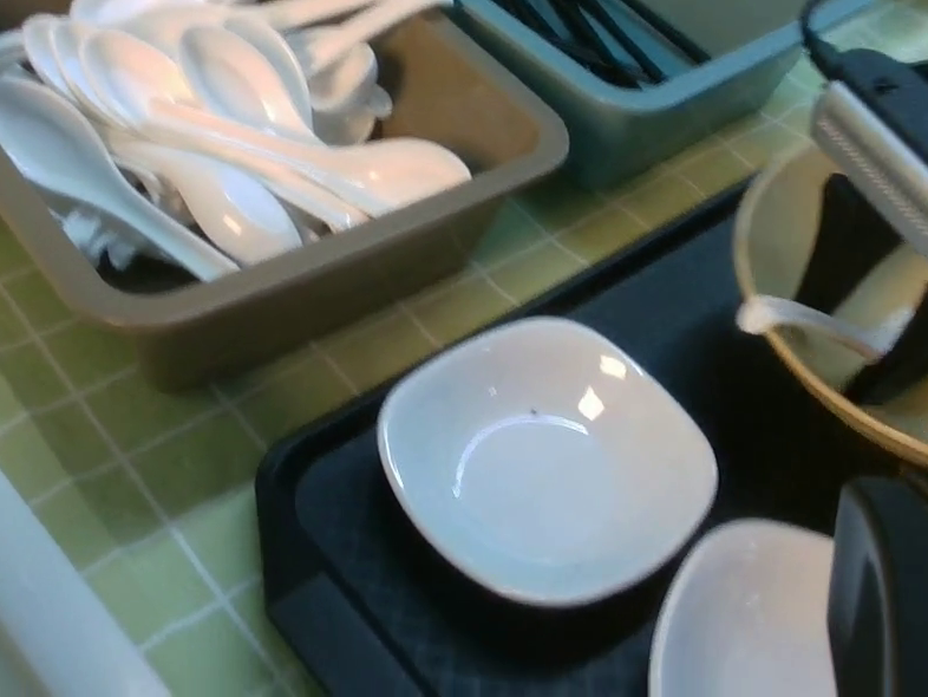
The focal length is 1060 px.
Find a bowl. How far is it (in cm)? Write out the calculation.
Pixel: (544, 453)
Edge pixels: (452, 348), (639, 579)
Apparent span = √((639 - 452)² + (579 - 348)²) = 297 px
Real span ≈ 12.6 cm
Depth = focal length · real span / apparent span = 1060 · 12.6 / 297 = 45.0 cm
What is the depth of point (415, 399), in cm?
44.2
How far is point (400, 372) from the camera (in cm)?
47.5
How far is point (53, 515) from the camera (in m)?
0.41
